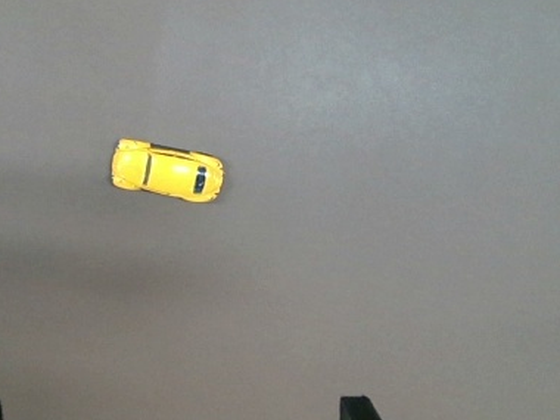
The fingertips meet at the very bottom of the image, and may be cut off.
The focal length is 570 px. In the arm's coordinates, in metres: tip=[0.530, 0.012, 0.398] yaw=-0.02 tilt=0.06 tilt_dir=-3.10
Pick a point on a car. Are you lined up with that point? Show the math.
Car: pixel (167, 171)
Spot straight below the gripper: (221, 210)
Offset right in the picture ~ -0.048 m
Offset up in the picture ~ 0.041 m
Picture right, in the arm's axes = (cos(yaw), sin(yaw)) = (cos(-0.02), sin(-0.02)) = (1.000, -0.020)
Picture up, in the arm's axes = (-sin(yaw), cos(yaw)) = (0.020, 1.000)
Move = offset right * picture right + offset up * picture up = -0.048 * (1.000, -0.020) + 0.041 * (0.020, 1.000) = (-0.047, 0.042) m
Target = tip + move = (0.530, 0.012) + (-0.047, 0.042) = (0.483, 0.054) m
Distance to move = sqrt((-0.047)**2 + 0.042**2) = 0.063 m
Lined up (within 0.02 m)? 0.063 >= 0.02, so no
